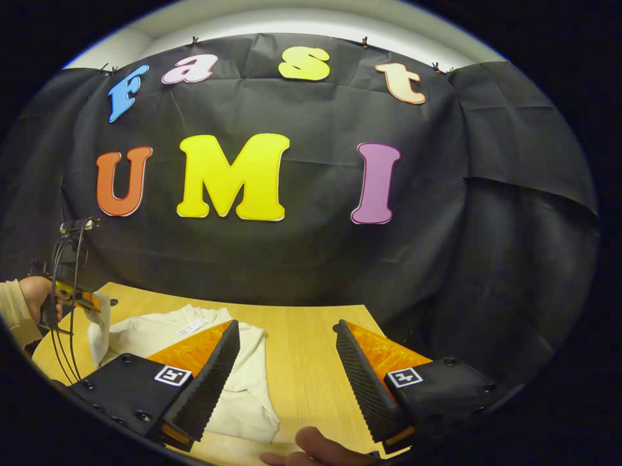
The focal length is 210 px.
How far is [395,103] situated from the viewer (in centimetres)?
68.8

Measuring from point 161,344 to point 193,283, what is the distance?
32.9cm

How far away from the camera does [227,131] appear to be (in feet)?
2.079

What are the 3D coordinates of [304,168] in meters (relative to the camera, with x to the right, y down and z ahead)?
(-0.020, -0.253, 0.697)

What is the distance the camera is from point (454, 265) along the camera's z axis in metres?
0.785

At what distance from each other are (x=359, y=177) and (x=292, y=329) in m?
0.647

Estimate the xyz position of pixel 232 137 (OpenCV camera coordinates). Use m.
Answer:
(-0.272, -0.392, 0.642)

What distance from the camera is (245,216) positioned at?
0.698 m

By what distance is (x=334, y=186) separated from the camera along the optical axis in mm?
719

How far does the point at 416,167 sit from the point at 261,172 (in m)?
0.608

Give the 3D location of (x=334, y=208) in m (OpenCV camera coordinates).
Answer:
(0.082, -0.097, 0.732)

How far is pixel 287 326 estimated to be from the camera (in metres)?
0.648

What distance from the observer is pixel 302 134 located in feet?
2.229

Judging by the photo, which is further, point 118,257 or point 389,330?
point 389,330

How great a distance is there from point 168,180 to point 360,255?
792 millimetres

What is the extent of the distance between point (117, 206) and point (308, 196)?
80.2 cm

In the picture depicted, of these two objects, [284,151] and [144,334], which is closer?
[144,334]

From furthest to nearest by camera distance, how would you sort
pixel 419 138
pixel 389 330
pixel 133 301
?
pixel 389 330 > pixel 419 138 > pixel 133 301

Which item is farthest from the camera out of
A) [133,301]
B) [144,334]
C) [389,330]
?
[389,330]

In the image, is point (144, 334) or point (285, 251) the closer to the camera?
point (144, 334)

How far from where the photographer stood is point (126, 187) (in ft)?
1.921

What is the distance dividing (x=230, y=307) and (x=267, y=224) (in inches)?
15.05

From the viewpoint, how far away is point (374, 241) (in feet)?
2.570
